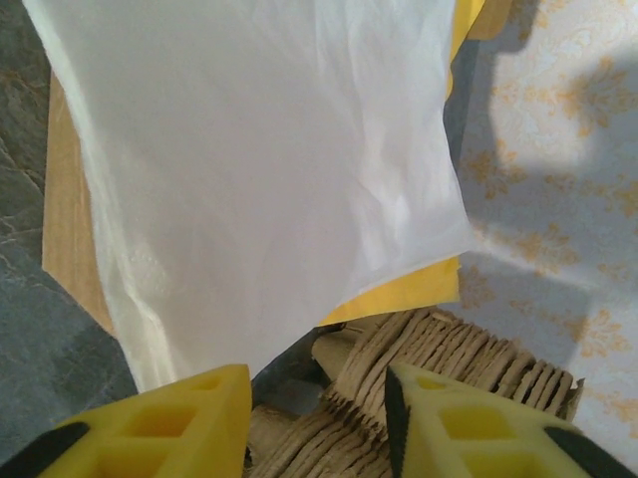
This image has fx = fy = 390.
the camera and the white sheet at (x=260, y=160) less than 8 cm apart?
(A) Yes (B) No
(B)
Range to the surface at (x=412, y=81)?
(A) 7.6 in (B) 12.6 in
(A)
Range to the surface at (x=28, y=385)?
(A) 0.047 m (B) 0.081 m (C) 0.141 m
(C)
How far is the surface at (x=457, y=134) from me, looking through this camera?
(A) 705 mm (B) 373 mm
(B)
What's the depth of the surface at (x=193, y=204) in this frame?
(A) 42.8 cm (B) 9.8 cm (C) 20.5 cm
(B)
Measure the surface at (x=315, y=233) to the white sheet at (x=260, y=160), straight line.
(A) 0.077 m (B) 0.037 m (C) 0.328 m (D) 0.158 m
(B)
